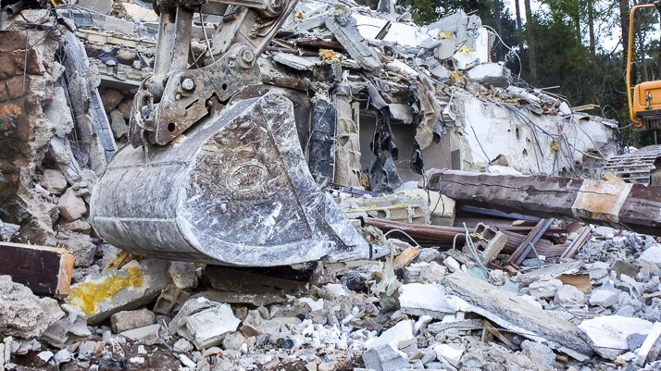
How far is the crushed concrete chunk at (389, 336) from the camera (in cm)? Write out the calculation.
Edge pixels: (367, 349), (412, 321)
Real size: about 26.6 cm
Size in pixels = sqrt((412 - 367)^2 + (349 - 321)^2) = 53 px
Focal length: about 820 px
Depth = focal length * real size / size in pixels = 820 * 26.6 / 53 = 411.5 cm
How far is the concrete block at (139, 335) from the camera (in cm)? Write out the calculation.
Edge pixels: (118, 334), (160, 324)
Real size: about 23.1 cm
Size in pixels = sqrt((160 - 118)^2 + (334 - 324)^2) = 43 px
Depth = focal length * real size / size in pixels = 820 * 23.1 / 43 = 440.5 cm
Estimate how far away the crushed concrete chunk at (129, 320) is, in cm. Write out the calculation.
Edge pixels: (111, 325), (154, 314)
Real size: about 24.9 cm
Size in pixels = sqrt((154 - 111)^2 + (325 - 314)^2) = 44 px
Depth = focal length * real size / size in pixels = 820 * 24.9 / 44 = 464.0 cm
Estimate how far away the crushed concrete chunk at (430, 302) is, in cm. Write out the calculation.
Edge pixels: (399, 304), (454, 306)
Real size: about 30.0 cm
Size in pixels = sqrt((454 - 399)^2 + (306 - 304)^2) = 55 px
Depth = focal length * real size / size in pixels = 820 * 30.0 / 55 = 447.3 cm
